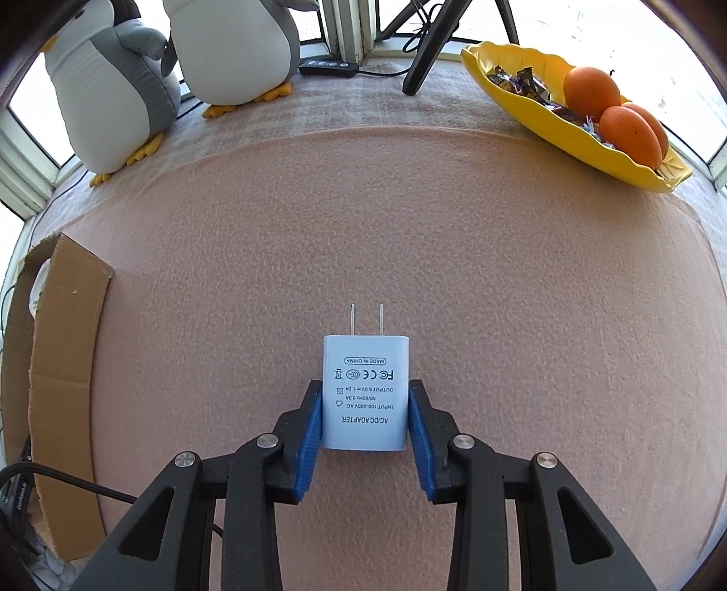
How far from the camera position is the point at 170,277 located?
0.155 m

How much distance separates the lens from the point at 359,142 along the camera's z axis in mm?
177

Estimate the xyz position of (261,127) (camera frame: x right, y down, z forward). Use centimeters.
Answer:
(-9.2, -16.9, 19.7)

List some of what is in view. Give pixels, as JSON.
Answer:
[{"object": "box wall", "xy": [59, 364]}]

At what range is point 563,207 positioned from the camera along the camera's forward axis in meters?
0.151

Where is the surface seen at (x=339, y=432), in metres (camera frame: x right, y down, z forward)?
(-0.010, 0.046, 0.104)

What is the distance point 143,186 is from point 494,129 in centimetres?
33.0

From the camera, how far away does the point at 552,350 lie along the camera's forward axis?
125mm

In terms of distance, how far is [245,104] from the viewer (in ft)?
0.711

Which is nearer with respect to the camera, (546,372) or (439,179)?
(546,372)

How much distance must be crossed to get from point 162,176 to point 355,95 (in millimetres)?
197

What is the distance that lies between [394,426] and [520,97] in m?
0.210

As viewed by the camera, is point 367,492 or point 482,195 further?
point 482,195

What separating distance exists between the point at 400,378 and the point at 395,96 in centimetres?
24.2

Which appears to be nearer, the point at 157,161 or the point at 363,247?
the point at 363,247

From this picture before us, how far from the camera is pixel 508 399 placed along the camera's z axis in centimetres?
12.1

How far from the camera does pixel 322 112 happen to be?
19.7 cm

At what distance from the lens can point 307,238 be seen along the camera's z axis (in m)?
0.154
